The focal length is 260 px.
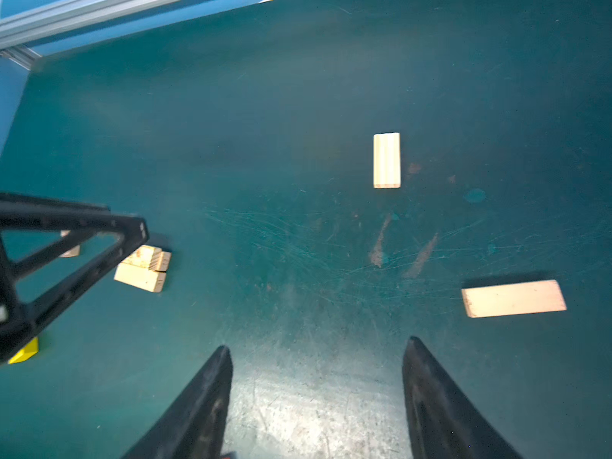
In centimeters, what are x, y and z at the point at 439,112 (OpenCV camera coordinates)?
(16.1, -13.3, 30.2)

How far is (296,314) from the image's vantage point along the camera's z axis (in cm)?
31.0

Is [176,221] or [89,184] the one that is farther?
[89,184]

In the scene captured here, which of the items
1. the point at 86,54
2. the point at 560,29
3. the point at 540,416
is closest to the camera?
the point at 540,416

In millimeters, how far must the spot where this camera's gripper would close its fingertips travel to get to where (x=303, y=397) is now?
232

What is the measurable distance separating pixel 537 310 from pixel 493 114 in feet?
0.64

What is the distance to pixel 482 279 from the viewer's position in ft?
0.86

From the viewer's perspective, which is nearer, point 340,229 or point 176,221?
point 340,229

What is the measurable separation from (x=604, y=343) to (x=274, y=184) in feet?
1.17

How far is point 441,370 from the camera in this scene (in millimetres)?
81

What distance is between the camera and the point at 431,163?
0.29 metres

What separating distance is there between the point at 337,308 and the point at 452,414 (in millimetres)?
234

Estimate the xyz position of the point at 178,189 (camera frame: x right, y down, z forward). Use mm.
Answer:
(-195, -58, 391)

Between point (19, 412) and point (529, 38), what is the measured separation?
835mm

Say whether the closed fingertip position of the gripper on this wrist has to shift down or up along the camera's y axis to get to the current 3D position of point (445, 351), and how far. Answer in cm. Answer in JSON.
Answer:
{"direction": "down", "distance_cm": 6.8}

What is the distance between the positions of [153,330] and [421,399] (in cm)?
37.7

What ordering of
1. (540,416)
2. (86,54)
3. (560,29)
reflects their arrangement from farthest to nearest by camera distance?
(86,54) > (560,29) > (540,416)

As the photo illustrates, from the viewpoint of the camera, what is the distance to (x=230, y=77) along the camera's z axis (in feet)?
1.32

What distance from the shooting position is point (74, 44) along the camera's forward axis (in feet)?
1.77

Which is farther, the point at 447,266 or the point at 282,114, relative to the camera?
the point at 282,114

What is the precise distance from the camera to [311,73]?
36.1cm

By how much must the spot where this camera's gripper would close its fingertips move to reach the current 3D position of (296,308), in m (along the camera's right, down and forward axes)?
(-0.010, 0.042, 0.213)

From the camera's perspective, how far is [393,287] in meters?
0.28

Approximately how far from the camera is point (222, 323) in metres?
0.33

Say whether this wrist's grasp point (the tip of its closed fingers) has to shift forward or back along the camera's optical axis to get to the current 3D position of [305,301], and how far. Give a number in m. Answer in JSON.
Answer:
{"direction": "forward", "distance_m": 0.211}

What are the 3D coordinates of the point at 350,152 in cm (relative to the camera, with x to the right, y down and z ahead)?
(5.7, -9.3, 32.4)

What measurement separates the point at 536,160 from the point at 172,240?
0.46 meters
